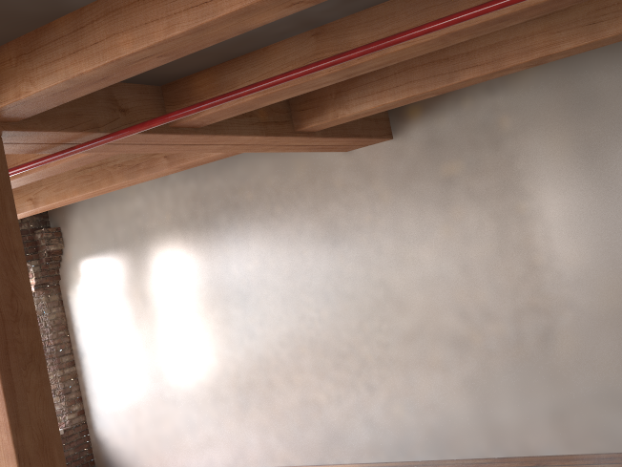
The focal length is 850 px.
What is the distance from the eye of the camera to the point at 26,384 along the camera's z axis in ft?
13.8

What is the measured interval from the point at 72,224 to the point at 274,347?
3213 millimetres

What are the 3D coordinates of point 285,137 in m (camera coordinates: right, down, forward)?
(-0.19, -0.73, 6.45)

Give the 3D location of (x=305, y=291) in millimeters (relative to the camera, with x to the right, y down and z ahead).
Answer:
(-54, 600, 8698)

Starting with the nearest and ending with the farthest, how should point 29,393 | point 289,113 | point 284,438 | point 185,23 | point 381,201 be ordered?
1. point 185,23
2. point 29,393
3. point 289,113
4. point 381,201
5. point 284,438

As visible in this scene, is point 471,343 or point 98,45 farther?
point 471,343

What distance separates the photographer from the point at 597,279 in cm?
716

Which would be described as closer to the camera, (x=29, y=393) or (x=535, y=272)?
(x=29, y=393)

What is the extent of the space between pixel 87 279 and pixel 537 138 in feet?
18.9

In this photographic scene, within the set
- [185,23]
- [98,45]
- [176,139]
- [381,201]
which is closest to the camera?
[185,23]

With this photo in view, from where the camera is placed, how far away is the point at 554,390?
743 centimetres

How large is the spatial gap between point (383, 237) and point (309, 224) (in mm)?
835

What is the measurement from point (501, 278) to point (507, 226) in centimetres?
47

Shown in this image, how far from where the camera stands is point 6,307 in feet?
13.8

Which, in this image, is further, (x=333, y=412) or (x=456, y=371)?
(x=333, y=412)

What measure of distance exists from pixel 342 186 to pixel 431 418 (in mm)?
2406

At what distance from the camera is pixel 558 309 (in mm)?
7352

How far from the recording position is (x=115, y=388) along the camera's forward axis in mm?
10241

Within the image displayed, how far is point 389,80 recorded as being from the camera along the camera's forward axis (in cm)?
609

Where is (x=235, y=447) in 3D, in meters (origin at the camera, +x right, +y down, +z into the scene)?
(-0.84, 2.37, 9.35)

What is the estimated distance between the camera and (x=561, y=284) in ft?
24.0

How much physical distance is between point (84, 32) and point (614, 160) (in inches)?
192

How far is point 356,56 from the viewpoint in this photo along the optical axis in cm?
390
